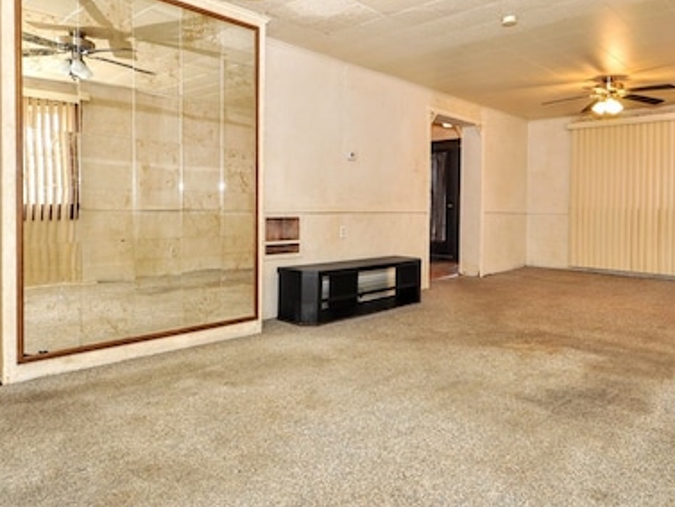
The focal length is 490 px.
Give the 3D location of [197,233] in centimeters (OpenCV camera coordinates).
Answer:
(-114, -18, 406)

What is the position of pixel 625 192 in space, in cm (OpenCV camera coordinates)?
(473, -102, 783)

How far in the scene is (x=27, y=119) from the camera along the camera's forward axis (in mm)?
3144

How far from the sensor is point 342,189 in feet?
18.6

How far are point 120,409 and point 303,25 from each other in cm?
349

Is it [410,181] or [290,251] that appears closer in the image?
[290,251]

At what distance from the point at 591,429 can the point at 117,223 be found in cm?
326

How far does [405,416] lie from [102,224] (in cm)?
244

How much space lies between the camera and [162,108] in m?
3.72

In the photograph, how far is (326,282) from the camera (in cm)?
489

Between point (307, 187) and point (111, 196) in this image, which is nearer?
point (111, 196)

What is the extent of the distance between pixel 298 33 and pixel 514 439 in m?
3.95

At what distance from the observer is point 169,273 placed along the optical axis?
3895mm

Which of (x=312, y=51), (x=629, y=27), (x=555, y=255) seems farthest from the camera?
(x=555, y=255)

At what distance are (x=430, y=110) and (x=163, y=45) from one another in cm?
415

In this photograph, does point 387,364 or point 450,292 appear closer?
point 387,364

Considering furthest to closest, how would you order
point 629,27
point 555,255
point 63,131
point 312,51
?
point 555,255, point 312,51, point 629,27, point 63,131

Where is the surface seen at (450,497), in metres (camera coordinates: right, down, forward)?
(0.43, 0.92, 1.93)

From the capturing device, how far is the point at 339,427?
2.54 meters

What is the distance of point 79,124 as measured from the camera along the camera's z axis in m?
3.33

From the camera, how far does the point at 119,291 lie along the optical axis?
3.63 meters

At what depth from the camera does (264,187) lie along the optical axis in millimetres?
4614

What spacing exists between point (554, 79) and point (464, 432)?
5214 millimetres
